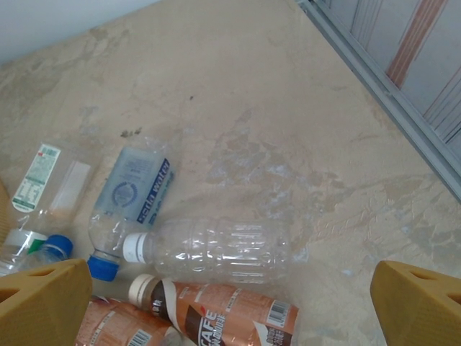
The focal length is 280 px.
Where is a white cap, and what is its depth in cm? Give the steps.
Pixel: (133, 244)
Edges: (133, 262), (135, 233)
Apparent size = sqrt((135 - 133)^2 + (262 - 233)^2) = 29 px
True size: about 2.8 cm
Depth = focal length * true size / apparent size = 280 * 2.8 / 29 = 27.0 cm
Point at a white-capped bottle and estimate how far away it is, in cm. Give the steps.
Pixel: (191, 250)
Edges: (123, 248), (290, 252)
Apparent size = sqrt((290 - 123)^2 + (252 - 248)^2) = 167 px
True size: about 16.3 cm
Depth = focal length * true size / apparent size = 280 * 16.3 / 167 = 27.3 cm
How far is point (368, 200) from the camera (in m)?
0.309
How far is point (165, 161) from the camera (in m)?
0.323
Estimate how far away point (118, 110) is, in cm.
42.4
